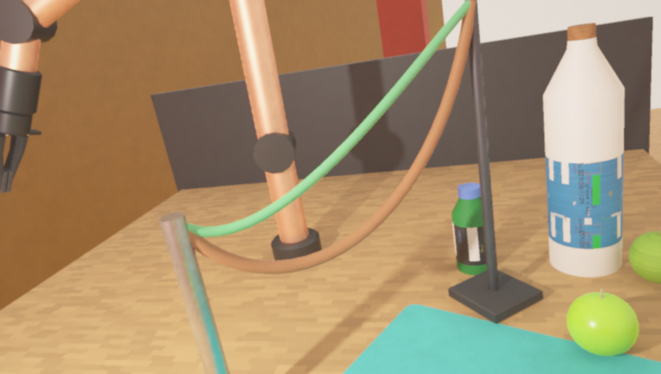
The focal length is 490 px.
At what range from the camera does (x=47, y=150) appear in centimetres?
244.3

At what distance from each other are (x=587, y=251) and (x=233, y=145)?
904mm

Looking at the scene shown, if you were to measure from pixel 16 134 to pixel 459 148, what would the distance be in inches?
34.40

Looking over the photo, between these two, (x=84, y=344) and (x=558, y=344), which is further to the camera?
(x=84, y=344)

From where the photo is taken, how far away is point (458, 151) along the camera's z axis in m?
1.149

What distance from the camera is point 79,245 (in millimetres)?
2591

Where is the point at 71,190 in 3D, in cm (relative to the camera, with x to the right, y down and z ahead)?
(-133.6, 1.8, 254.0)

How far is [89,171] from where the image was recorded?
2599mm

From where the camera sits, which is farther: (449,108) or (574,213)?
(574,213)

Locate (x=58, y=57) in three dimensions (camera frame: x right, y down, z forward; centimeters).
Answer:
(-134.8, -64.4, 244.4)

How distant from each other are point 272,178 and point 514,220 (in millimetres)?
411

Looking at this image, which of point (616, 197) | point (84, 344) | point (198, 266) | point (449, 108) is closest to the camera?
point (198, 266)

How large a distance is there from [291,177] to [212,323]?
369 millimetres

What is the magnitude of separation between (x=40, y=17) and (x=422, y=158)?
598 mm

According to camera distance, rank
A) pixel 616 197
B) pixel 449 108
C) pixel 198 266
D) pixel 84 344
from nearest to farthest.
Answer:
1. pixel 198 266
2. pixel 449 108
3. pixel 616 197
4. pixel 84 344

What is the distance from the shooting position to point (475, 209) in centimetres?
66.1

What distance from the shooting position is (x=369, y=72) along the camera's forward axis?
113.7cm

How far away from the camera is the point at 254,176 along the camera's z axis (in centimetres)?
130.7

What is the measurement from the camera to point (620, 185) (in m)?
0.604

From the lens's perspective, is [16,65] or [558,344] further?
[16,65]

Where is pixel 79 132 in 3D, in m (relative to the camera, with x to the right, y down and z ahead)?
(-1.299, -0.280, 2.545)

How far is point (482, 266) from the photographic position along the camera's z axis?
68.2cm

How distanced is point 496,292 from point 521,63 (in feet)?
2.047
